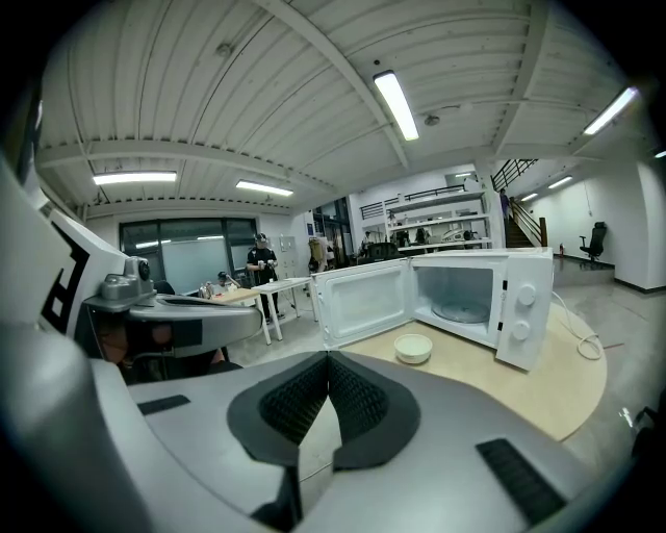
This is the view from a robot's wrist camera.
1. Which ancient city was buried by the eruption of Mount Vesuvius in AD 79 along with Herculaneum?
Pompeii
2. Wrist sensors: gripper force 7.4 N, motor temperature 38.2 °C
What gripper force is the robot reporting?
7.4 N
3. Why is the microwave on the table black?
The microwave is actually white, not black.
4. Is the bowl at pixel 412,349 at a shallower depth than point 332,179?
Yep.
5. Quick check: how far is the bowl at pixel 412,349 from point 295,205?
~5.14 metres.
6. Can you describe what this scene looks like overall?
The photo shows a large indoor workspace with a corrugated white ceiling and bright strip lights. In front of the gripper, a white microwave with its door open sits on a light wooden table beside a small bowl. Farther back there are people near white-legged tables, some shelves and a staircase.
